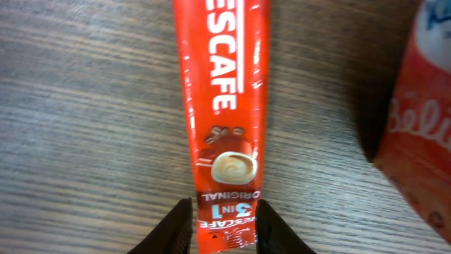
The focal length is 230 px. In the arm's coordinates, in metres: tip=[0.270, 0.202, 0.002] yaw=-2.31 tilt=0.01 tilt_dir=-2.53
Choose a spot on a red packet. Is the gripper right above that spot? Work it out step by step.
Red packet: at (221, 25)
Where the gripper would land: (222, 210)
Gap right in the image ≈ -0.001 m
Gap up in the image ≈ 0.071 m
Image right, in the arm's axes = (cos(yaw), sin(yaw)) = (cos(-2.31), sin(-2.31)) = (-0.674, -0.739)
Image up, in the arm's axes = (-sin(yaw), cos(yaw)) = (0.739, -0.674)
Move = gap right × image right + gap up × image up = -0.001 × (-0.674, -0.739) + 0.071 × (0.739, -0.674) = (0.053, -0.047) m
New position = tip + move = (0.270, 0.202) + (0.053, -0.047) = (0.323, 0.155) m
Length of the move = √(0.053² + (-0.047)²) = 0.071 m
Lined up (within 0.02 m)? 0.071 ≥ 0.02, so no
